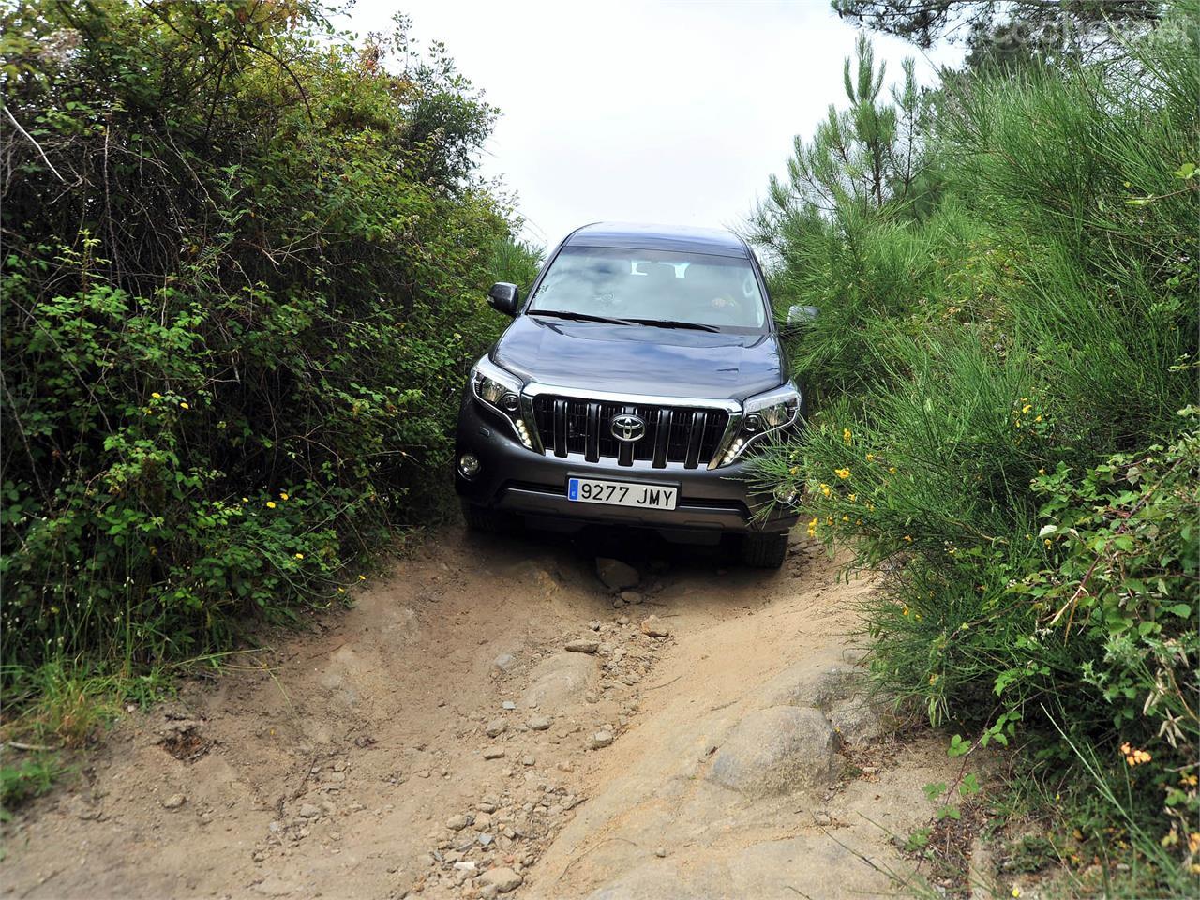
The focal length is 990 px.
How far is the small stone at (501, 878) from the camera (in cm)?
316.2
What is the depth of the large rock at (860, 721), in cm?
354.7
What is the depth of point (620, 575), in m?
5.805
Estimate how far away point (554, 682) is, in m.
4.574
